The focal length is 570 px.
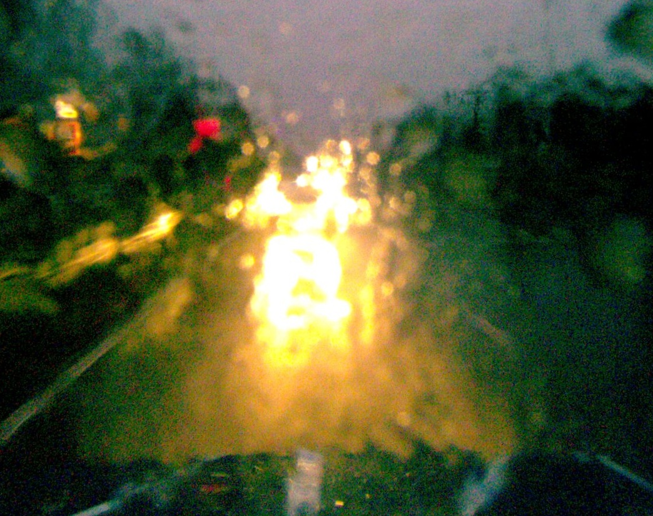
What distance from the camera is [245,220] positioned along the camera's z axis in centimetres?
1783

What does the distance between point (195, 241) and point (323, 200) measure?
4.28 meters

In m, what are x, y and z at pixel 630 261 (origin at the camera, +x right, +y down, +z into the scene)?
(8.79, 0.04, 16.92)

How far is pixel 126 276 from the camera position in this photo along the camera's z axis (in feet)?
30.8

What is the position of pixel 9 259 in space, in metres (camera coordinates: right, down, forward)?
(-12.27, 0.01, 22.00)

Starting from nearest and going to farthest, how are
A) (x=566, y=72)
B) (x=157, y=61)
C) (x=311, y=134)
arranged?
(x=311, y=134)
(x=157, y=61)
(x=566, y=72)

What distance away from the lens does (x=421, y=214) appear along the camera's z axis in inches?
679

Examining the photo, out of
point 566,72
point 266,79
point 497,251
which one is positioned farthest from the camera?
point 566,72

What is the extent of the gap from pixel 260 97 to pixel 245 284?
10.3 metres

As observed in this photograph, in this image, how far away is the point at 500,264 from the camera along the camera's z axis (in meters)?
9.07

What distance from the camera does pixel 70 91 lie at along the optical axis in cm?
874

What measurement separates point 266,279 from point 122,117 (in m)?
13.2

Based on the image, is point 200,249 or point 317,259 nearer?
point 200,249

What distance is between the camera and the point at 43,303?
212 inches

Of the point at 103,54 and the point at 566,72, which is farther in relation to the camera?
the point at 566,72

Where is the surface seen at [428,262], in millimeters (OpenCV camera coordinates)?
(1653, 36, 9435)

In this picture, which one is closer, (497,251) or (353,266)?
(353,266)

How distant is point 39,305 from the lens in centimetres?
537

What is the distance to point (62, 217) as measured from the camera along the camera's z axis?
3613cm

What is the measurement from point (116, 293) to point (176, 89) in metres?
12.9

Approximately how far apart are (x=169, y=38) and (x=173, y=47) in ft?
1.97

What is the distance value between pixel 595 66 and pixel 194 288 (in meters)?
81.4

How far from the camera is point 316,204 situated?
15.9 m
